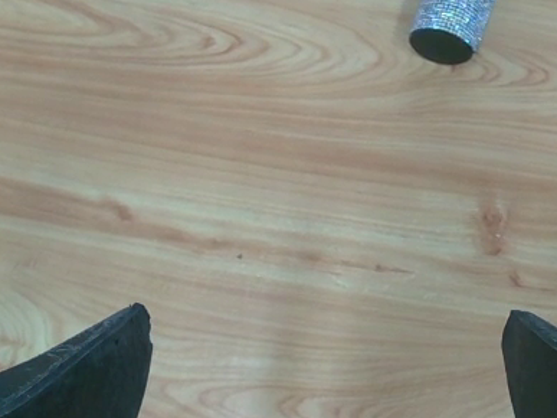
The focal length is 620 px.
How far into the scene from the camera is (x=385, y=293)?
34.0cm

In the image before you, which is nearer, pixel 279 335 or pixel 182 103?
pixel 279 335

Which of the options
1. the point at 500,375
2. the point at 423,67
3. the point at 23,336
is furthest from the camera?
the point at 423,67

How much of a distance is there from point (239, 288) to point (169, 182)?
7.5 centimetres

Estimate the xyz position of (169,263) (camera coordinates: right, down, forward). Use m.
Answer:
(-0.060, 0.031, 0.354)

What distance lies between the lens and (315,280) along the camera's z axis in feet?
1.13

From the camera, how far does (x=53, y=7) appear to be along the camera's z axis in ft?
1.32

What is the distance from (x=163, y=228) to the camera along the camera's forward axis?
360mm

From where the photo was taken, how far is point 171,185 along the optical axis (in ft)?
1.20

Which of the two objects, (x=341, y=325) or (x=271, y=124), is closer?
(x=341, y=325)

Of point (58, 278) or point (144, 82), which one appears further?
point (144, 82)

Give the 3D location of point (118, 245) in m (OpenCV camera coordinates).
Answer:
(-0.089, 0.021, 0.359)

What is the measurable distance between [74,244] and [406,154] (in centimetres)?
19.6

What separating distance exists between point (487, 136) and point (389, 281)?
10.4 cm

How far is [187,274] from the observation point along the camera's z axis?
352mm

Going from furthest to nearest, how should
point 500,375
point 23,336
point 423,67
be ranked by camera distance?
point 423,67, point 23,336, point 500,375

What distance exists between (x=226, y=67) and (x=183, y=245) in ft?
0.36

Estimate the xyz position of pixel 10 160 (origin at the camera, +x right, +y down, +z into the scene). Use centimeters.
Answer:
(-15.5, -2.7, 37.8)

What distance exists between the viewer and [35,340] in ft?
1.15

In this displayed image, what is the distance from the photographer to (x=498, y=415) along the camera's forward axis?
0.32 m

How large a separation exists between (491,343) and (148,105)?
240 mm

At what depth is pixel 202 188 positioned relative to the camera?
364mm

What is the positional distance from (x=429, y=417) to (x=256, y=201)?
0.15 m
